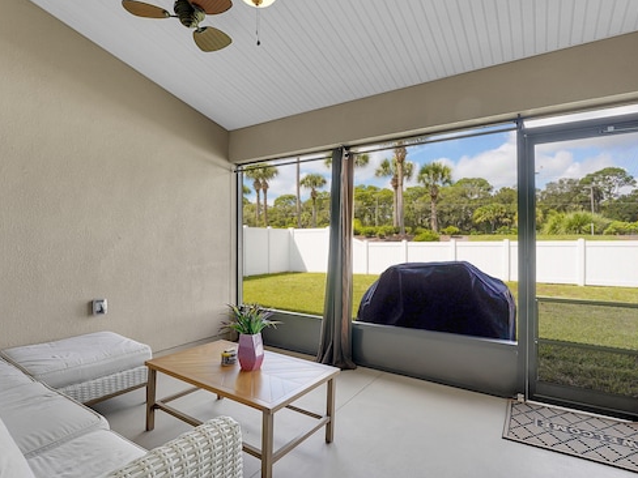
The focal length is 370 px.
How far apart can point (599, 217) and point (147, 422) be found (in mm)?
3803

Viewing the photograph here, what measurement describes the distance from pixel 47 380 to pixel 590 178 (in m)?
4.41

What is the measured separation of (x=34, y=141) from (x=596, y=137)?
15.7 feet

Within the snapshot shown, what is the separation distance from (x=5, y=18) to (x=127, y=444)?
362 cm

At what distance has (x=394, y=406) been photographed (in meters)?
3.07

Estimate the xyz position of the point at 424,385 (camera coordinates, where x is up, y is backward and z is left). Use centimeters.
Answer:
(-140, -350, -101)

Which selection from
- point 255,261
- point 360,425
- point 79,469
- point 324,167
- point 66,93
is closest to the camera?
point 79,469

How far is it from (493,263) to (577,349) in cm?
96

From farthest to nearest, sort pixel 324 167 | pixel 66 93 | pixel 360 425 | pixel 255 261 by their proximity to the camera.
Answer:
1. pixel 255 261
2. pixel 324 167
3. pixel 66 93
4. pixel 360 425

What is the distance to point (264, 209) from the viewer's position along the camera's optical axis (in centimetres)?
514

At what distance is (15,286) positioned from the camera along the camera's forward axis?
3.16 m

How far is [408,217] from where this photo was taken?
3983 mm

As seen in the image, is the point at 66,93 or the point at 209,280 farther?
the point at 209,280

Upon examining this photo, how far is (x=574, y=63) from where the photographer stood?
283cm

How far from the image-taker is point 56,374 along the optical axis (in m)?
2.66

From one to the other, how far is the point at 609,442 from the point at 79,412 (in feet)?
11.1

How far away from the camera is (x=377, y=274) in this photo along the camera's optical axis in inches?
165

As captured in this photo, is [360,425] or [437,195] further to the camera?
[437,195]

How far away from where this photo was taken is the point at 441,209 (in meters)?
3.80

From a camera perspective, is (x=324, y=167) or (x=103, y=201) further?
(x=324, y=167)

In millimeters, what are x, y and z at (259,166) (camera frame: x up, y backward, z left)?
(979, -4919, 798)

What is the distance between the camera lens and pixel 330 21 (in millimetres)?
2931

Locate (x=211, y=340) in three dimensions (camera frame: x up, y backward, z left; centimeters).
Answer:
(-131, -477, 140)
